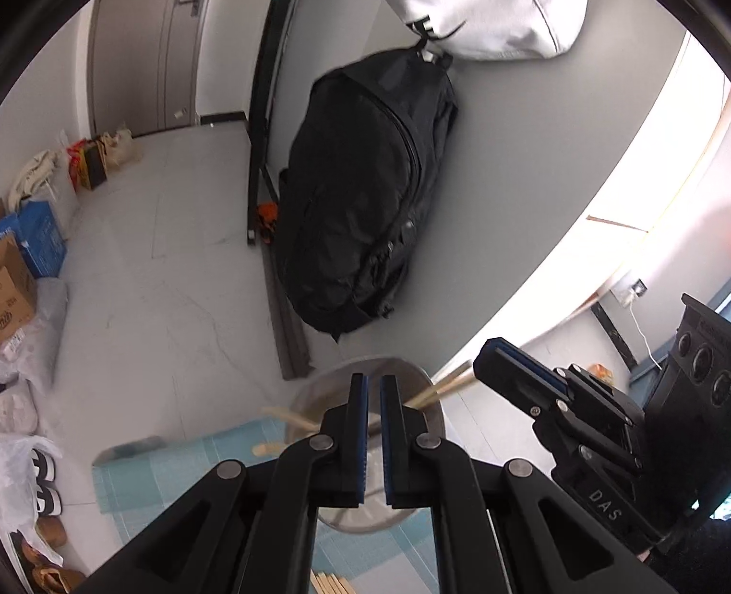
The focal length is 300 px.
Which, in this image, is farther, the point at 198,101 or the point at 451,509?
the point at 198,101

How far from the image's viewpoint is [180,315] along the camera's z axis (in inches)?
30.71

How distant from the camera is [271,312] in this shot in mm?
871

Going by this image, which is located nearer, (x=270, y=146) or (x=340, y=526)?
(x=340, y=526)

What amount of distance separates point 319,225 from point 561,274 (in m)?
0.356

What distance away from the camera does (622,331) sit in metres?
1.245

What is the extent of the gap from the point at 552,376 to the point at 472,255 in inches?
10.27

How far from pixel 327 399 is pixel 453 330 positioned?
305 millimetres

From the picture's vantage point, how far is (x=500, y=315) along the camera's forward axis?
36.4cm

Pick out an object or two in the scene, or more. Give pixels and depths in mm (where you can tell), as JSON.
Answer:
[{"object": "black backpack", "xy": [363, 201], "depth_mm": 320}, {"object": "metal cup", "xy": [434, 423]}, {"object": "blue checked mat", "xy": [190, 460], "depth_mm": 238}]

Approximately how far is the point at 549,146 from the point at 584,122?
5.1cm

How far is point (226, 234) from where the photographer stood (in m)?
1.030

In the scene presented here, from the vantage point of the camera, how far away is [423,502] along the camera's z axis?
0.060m

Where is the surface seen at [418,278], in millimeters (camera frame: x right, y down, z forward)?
(87, -31, 476)

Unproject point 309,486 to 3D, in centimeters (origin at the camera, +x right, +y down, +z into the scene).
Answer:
(-1.4, 4.5, 5.9)

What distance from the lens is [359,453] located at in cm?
7.2

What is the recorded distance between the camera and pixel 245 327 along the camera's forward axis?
0.818 meters
